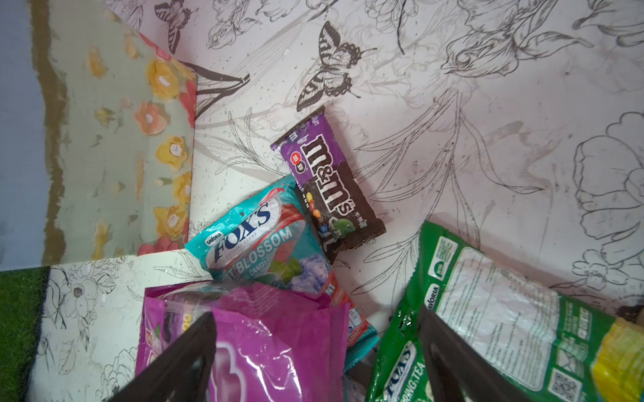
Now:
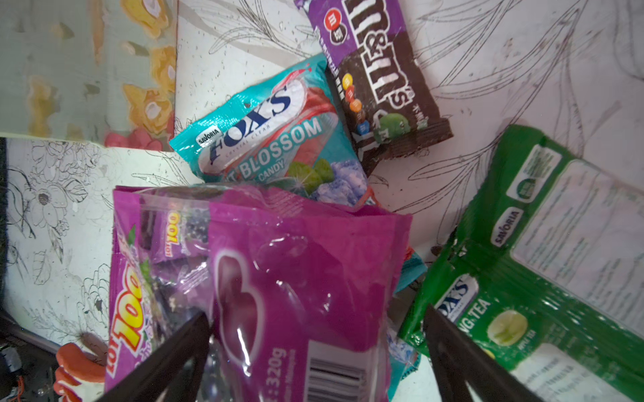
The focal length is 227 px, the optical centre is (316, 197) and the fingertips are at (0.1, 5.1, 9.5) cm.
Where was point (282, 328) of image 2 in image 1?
[256, 401]
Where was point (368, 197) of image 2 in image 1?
[329, 283]
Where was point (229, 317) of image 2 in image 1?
[221, 393]
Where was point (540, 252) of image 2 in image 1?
[451, 321]
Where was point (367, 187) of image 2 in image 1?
[329, 275]
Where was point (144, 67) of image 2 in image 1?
[168, 191]
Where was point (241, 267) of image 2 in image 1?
[230, 354]
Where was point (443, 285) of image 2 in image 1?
[397, 351]
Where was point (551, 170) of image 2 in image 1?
[451, 255]
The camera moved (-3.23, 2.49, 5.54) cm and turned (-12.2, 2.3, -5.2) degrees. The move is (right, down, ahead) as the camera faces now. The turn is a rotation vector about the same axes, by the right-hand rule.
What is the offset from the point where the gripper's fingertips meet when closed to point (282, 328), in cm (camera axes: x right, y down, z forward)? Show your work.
Match in image 1: (256, 401)
Lens distortion: small
Without the rotation = (256, 401) rotated by (12.2, -2.3, 5.2) degrees = (242, 323)
Shift in x = 242 − 282 = -40 px
Pixels from centre = 242 − 316 = -74 px
Depth = (focal length × move right − pixels from centre × move ahead) ÷ shift = (227 × (-3.23) − (-74) × 5.54) ÷ (-40) = (-733.21 − (-409.96)) ÷ (-40) = -323.25 ÷ (-40) = 8.1 cm
Right of the camera ≈ -1.2 cm
Down from the camera ≈ 4.4 cm
Offset = (right, down, depth) − fingertips = (-1.2, 4.4, 8.1) − (0.1, 5.1, 9.5) = (-1.3, -0.7, -1.4) cm
Between the fingers? maybe
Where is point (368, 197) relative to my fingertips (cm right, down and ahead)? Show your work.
Match in image 1: (329, 283)
Lens distortion: small
Without the rotation = (329, 283) rotated by (12.2, -2.3, 5.2) degrees = (314, 231)
Shift in x = 314 − 368 = -54 px
Pixels from centre = 314 − 316 = -2 px
Depth = (focal length × move right − pixels from centre × move ahead) ÷ shift = (227 × (-3.23) − (-2) × 5.54) ÷ (-54) = (-733.21 − (-11.08)) ÷ (-54) = -722.13 ÷ (-54) = 13.4 cm
Right of the camera = (x − centre x) × depth ÷ focal length = (368 − 316) × 13.4 ÷ 227 = 3.1 cm
Down from the camera = (y − centre y) × depth ÷ focal length = (197 − 197) × 13.4 ÷ 227 = 0.0 cm
Offset = (right, down, depth) − fingertips = (3.1, 0.0, 13.4) − (0.1, 5.1, 9.5) = (3.0, -5.1, 3.9) cm
Between the fingers? no
